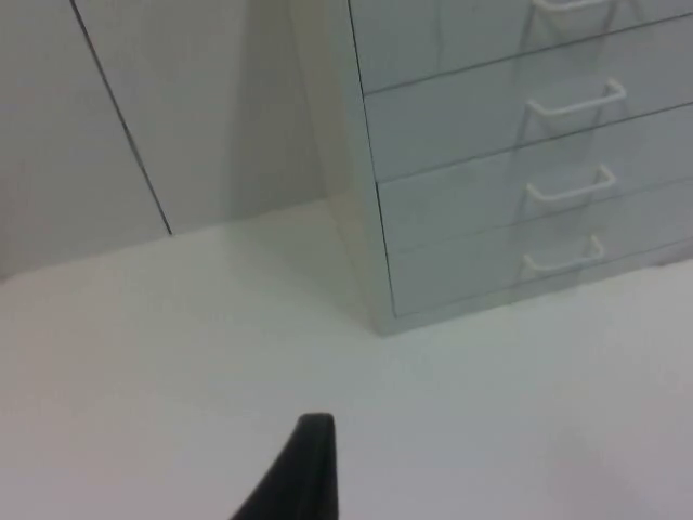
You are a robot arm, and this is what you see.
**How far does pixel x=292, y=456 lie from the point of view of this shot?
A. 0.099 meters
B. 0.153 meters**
A. 0.099 meters

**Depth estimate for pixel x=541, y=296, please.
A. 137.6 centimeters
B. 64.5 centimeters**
B. 64.5 centimeters

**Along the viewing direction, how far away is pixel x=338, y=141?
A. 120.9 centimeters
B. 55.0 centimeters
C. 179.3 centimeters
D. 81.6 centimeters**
B. 55.0 centimeters

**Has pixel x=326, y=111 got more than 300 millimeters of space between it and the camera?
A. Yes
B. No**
A. Yes

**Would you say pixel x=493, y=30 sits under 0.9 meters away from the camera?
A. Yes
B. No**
A. Yes

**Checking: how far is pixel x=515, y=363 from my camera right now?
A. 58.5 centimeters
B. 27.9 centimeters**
A. 58.5 centimeters

